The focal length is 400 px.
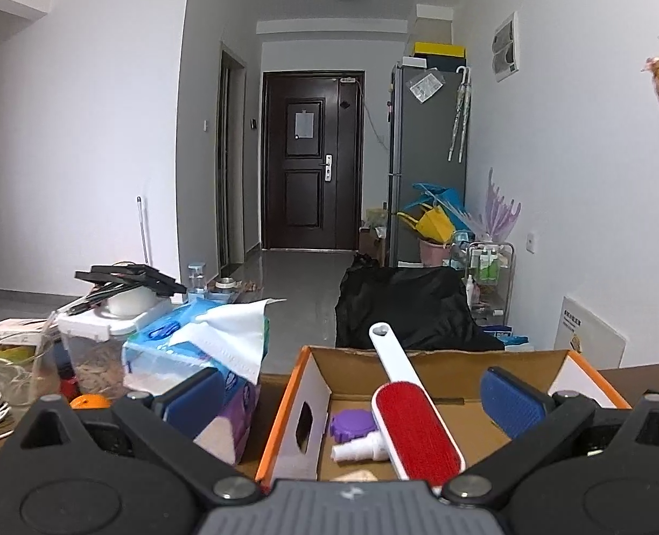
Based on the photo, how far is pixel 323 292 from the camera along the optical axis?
3.22 metres

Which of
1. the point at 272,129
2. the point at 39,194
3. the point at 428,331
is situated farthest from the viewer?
the point at 272,129

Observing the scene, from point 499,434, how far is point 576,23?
1.50 meters

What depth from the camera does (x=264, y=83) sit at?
4.29 metres

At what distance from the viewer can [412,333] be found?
1.44m

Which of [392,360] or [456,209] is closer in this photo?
[392,360]

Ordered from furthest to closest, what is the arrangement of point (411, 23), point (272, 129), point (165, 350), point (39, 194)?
point (272, 129) > point (411, 23) > point (39, 194) > point (165, 350)

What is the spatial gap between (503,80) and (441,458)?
223.6 centimetres

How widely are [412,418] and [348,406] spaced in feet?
0.43

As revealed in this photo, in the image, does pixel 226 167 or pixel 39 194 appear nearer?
pixel 39 194

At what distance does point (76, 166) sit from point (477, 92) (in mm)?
2873

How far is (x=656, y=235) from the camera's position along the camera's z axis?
81.3 centimetres

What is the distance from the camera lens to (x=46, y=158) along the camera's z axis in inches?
95.42

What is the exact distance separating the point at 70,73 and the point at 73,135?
19.29 inches

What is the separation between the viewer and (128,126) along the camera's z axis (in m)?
2.36

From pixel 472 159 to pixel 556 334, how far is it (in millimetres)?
1594

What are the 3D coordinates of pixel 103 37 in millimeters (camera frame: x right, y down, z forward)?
(-1643, -1634, 2205)

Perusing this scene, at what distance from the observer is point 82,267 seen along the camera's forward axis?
8.555 feet

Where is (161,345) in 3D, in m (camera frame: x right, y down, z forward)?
(-0.147, 0.067, 0.326)

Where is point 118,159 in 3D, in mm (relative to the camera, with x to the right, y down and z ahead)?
(-1449, -736, 2412)

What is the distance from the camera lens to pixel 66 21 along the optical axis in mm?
2172

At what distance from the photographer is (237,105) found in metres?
3.73

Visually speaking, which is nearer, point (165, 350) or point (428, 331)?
point (165, 350)
